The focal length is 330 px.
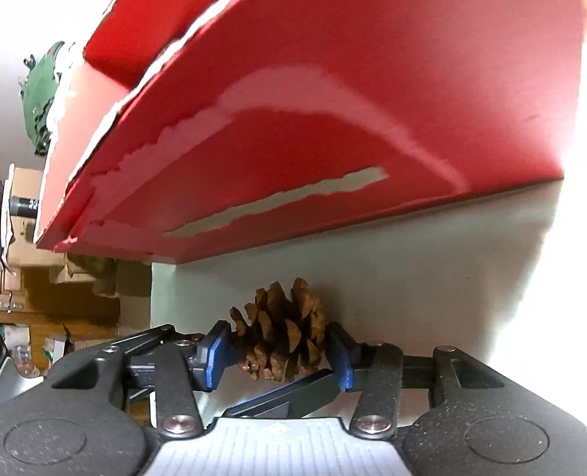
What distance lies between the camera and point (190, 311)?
25.9cm

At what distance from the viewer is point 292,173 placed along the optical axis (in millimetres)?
111

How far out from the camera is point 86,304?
211.5 centimetres

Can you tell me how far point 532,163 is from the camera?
0.316ft

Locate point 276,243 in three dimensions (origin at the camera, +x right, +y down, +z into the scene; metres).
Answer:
(-0.010, 0.003, 0.203)

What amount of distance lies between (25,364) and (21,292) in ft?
1.79

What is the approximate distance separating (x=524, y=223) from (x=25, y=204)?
3.486 ft

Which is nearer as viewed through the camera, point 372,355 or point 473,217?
point 372,355

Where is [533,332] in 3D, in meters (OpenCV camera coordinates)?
(0.098, 0.037, 0.104)

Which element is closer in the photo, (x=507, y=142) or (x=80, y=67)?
(x=507, y=142)

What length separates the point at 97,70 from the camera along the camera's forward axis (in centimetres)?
24.7

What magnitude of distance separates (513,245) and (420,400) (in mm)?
76

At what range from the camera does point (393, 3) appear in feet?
0.14

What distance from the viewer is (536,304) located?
0.345ft

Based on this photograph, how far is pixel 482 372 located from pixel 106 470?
0.09m

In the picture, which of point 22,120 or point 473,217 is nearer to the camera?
point 473,217

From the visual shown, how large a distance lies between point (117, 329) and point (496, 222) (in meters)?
2.69

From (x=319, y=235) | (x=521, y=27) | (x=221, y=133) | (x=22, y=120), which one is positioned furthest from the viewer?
(x=22, y=120)

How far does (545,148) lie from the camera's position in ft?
0.28

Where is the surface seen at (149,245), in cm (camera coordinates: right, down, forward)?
(-9.2, 0.4, 19.9)

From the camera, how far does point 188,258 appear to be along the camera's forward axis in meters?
0.25

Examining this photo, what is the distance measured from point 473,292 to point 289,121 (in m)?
0.10

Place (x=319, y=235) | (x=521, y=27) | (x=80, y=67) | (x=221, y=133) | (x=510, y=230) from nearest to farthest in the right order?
(x=521, y=27), (x=221, y=133), (x=510, y=230), (x=319, y=235), (x=80, y=67)
